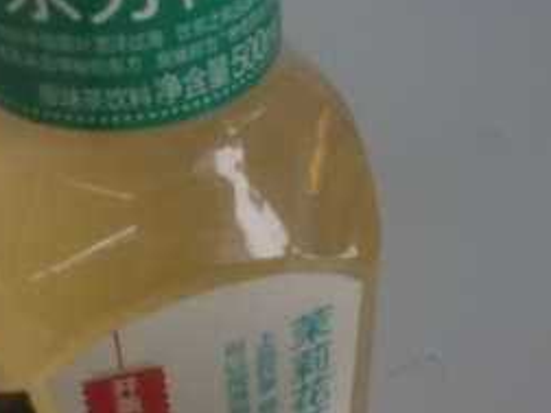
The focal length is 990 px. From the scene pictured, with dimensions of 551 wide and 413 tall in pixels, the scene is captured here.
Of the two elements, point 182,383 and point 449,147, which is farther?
point 449,147

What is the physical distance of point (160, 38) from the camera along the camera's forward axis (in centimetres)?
14.4

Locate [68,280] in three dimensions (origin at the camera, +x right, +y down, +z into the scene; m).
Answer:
(-0.027, 0.010, 0.130)

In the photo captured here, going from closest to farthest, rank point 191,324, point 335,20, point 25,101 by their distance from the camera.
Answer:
point 191,324 < point 25,101 < point 335,20

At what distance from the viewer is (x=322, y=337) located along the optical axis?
0.141 metres

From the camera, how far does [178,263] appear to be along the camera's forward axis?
13.2cm

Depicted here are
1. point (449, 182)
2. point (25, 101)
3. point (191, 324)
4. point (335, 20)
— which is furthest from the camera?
point (335, 20)

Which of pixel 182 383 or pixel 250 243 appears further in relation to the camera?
pixel 250 243

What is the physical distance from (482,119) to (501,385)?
12.9 centimetres

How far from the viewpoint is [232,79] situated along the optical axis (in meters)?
0.161

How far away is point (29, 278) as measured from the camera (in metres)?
0.132

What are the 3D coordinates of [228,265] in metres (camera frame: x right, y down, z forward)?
(-0.006, 0.008, 0.131)

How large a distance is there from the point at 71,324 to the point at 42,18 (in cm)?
4.3

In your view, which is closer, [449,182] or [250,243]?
[250,243]

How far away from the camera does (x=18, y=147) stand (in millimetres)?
148

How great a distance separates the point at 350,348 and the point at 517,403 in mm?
141

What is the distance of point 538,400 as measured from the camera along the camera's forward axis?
0.907 feet

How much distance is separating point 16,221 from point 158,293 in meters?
0.027

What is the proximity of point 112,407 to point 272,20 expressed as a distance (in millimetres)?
76

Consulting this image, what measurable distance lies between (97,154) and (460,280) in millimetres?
189

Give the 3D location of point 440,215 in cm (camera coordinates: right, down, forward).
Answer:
(5.6, 0.3, 33.6)

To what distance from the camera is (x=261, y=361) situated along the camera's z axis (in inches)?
5.42

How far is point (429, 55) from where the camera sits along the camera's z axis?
1.346 feet
